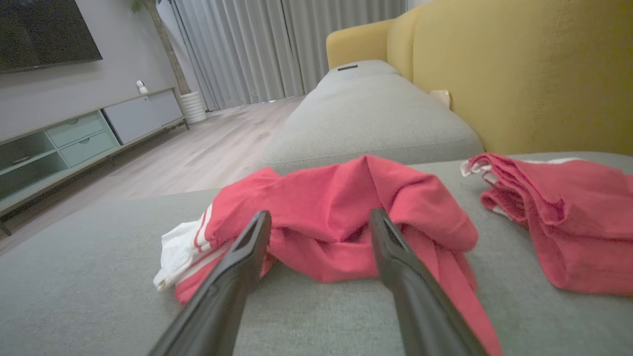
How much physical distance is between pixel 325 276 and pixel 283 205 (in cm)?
6.9

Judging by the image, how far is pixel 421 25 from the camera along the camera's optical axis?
3.611 ft

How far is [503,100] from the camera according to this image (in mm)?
483

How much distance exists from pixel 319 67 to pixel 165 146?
2.230 m

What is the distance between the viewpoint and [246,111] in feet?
10.765

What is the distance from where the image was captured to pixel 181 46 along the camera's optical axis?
134.68 inches

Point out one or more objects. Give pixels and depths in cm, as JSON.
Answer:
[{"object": "yellow backrest", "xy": [519, 74], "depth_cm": 43.1}]

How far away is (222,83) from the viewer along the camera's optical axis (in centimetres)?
364.6

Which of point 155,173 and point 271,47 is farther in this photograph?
point 271,47

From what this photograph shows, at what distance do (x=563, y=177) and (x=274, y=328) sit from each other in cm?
26.7

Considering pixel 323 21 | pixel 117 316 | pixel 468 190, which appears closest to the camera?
pixel 117 316

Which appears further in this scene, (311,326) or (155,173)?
(155,173)

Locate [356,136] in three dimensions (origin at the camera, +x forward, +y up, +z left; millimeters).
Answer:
(588, 150, -96)

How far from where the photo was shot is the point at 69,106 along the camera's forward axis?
198.5 cm

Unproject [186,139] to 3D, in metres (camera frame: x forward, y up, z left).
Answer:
(2.501, 0.615, 1.349)

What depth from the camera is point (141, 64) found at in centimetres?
271.1

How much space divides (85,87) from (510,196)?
313.7 cm

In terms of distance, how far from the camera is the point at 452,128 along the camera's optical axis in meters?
0.559
